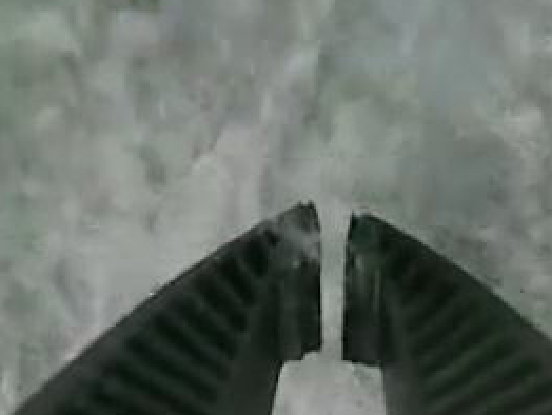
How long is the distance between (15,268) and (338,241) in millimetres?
55

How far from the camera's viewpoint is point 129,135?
0.17 meters

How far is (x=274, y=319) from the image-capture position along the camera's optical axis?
0.400 ft

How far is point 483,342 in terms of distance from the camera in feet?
0.35

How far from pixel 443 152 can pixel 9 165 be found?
0.07 meters

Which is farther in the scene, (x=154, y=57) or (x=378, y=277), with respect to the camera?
(x=154, y=57)

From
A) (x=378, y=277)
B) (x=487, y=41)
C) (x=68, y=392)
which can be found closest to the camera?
(x=68, y=392)

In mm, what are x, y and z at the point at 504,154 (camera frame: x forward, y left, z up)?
(168, -41, 9)

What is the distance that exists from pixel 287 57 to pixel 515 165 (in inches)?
1.78

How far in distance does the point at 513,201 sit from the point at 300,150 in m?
0.04

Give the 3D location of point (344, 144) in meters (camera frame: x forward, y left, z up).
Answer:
(0.168, -0.012, 0.011)

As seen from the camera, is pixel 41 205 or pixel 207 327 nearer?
pixel 207 327

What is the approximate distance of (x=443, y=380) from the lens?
10.3 cm

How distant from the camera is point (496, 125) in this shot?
6.56 inches

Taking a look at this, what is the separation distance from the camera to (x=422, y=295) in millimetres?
119

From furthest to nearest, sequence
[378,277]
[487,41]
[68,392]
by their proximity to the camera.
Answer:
[487,41] → [378,277] → [68,392]

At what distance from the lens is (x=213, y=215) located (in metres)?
0.17

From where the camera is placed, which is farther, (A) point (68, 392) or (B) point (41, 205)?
(B) point (41, 205)

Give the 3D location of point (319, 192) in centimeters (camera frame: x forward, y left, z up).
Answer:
(16.9, -0.8, 0.3)

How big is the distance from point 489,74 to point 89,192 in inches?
2.86

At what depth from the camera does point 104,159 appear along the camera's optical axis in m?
0.17

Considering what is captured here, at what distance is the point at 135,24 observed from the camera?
16.5cm
